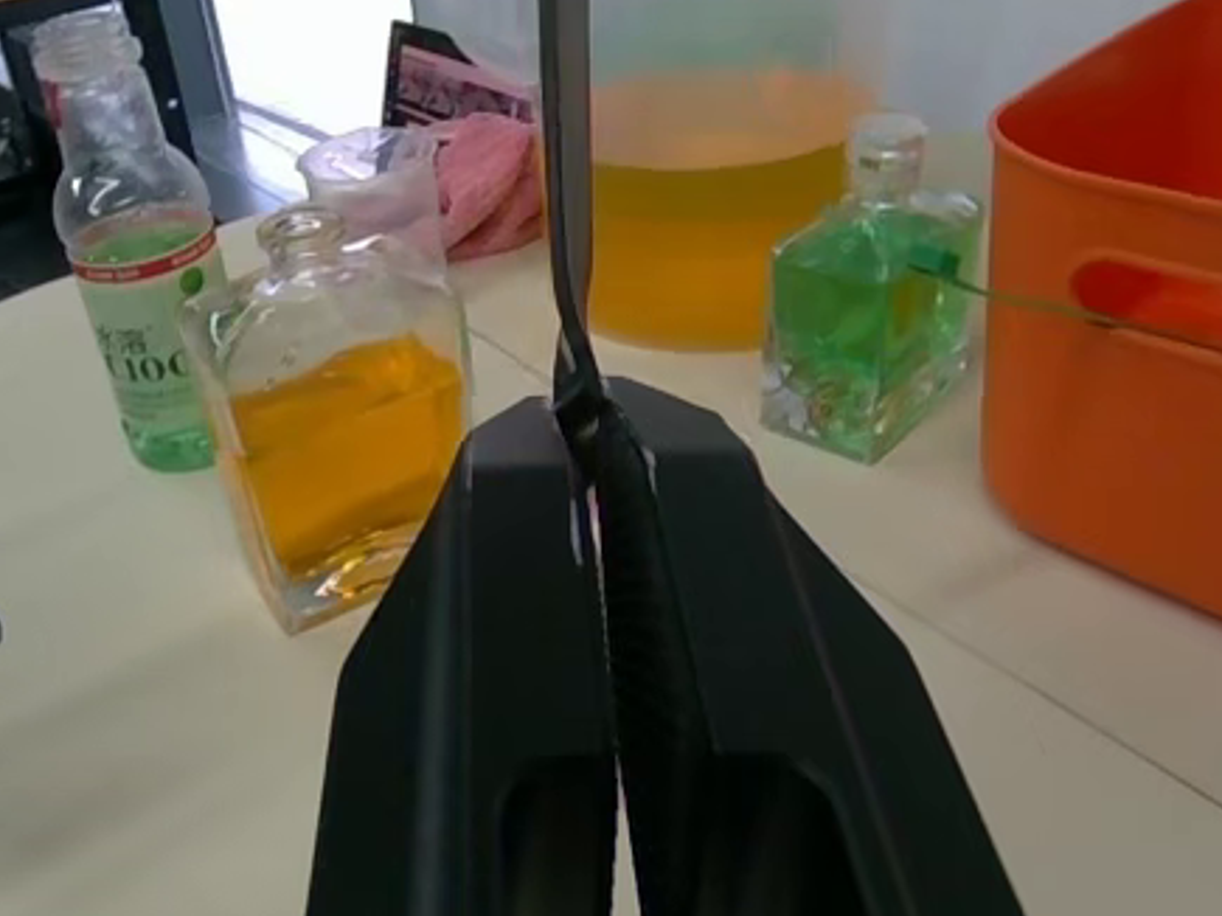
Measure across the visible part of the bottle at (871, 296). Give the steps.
Physical span ≈ 14.3 cm
Edge pixels: (855, 457), (890, 114)
Span in the image = √((890 - 855)² + (457 - 114)²) = 345 px
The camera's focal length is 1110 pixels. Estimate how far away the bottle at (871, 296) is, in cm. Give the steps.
Distance = focal length · physical span / span in the image = 1110 · 14.3 / 345 = 46.0 cm
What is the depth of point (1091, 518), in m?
0.370
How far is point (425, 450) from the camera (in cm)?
41.7
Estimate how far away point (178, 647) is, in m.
0.406
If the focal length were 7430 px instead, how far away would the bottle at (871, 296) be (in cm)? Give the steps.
Distance = focal length · physical span / span in the image = 7430 · 14.3 / 345 = 308.0 cm
